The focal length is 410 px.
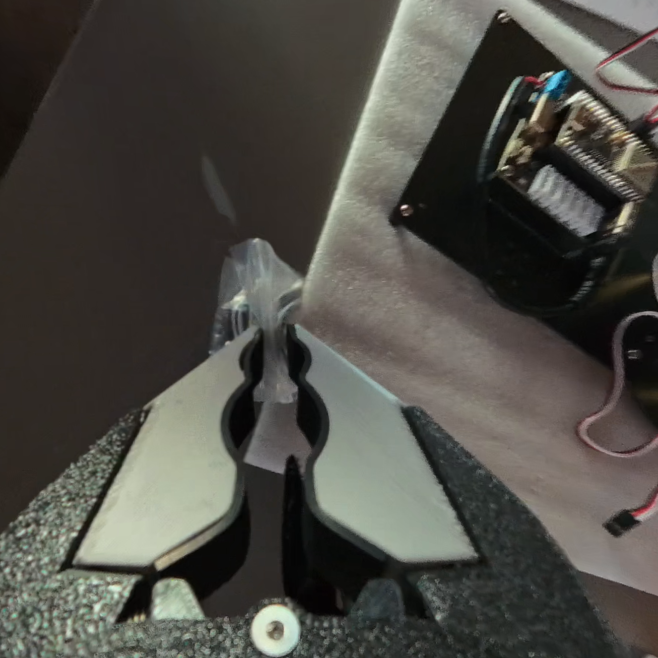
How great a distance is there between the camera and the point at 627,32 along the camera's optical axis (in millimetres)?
291

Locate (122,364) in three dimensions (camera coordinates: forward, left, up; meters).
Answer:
(0.153, 0.084, -0.015)

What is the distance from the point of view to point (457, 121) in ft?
0.711

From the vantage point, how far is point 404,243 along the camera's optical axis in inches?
8.06

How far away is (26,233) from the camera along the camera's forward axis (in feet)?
0.487

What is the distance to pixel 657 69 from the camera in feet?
0.972

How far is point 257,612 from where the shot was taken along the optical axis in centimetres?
5.2

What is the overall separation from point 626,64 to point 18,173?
33.7 centimetres

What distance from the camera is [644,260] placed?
0.251 m

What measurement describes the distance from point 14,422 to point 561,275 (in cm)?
25.8

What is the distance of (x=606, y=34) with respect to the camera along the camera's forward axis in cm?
28.4

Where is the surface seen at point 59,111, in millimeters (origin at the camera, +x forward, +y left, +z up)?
(161, 110, 86)

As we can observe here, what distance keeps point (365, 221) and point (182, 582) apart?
173 mm

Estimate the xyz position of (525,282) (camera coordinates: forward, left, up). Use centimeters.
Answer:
(21.9, -9.4, 2.0)

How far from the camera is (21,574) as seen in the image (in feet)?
0.172
